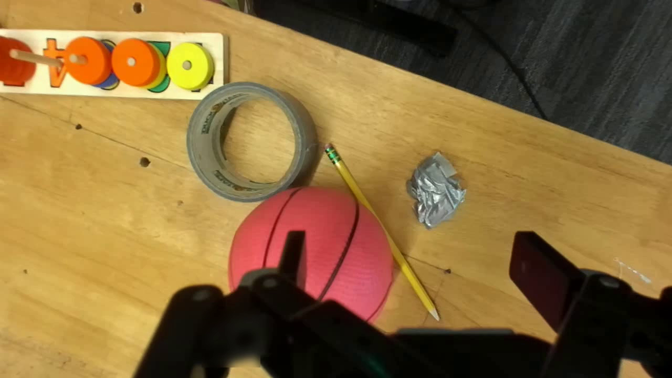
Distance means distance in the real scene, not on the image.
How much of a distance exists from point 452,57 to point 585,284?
3.793 ft

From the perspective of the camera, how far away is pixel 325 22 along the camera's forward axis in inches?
46.45

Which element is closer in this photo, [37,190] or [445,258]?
[445,258]

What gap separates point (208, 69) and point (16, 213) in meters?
0.255

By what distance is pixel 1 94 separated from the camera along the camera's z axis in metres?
0.362

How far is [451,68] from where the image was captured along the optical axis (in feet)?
3.814

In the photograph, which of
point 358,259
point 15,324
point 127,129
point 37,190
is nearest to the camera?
point 358,259

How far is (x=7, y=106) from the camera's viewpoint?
36.3cm

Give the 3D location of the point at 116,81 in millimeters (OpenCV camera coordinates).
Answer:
(-188, -94, 328)

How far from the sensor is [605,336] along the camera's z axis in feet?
0.284

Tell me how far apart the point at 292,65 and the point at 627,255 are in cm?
31.6

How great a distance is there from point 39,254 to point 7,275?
0.047 metres

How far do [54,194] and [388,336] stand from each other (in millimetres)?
403

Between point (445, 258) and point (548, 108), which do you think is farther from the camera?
point (548, 108)

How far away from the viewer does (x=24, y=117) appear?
0.363 meters

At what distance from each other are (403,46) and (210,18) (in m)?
0.942

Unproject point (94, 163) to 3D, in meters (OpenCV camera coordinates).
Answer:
(-0.228, -0.026, 0.361)

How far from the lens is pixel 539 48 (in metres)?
1.126

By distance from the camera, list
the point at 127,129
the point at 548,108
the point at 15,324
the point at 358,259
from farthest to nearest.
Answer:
the point at 548,108
the point at 15,324
the point at 127,129
the point at 358,259

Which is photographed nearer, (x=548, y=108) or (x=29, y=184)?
(x=29, y=184)

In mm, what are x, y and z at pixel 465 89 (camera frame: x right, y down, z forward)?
(386, -309, 1167)

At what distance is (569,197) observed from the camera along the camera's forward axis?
31.1 cm

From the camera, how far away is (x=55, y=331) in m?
0.396
